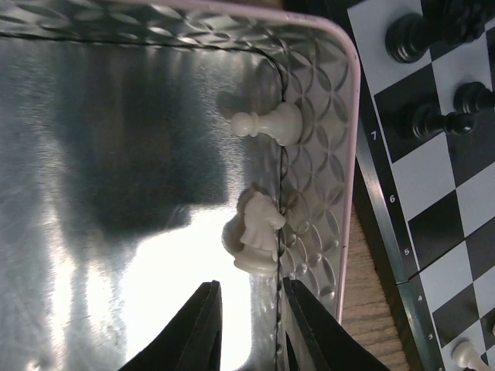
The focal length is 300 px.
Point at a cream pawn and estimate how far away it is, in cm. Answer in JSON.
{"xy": [270, 124], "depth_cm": 10.7}
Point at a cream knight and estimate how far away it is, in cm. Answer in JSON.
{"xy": [255, 233], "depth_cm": 12.7}
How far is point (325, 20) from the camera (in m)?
0.070
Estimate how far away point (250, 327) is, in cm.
14.4
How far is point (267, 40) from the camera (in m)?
0.092
